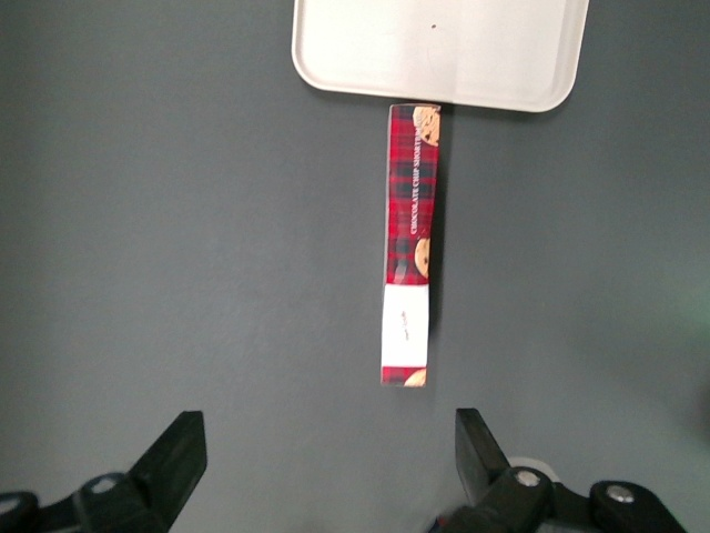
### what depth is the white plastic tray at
About 0.400 m

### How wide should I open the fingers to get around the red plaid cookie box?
About 0.035 m

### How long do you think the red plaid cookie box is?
About 0.231 m

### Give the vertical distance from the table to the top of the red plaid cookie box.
About 0.091 m

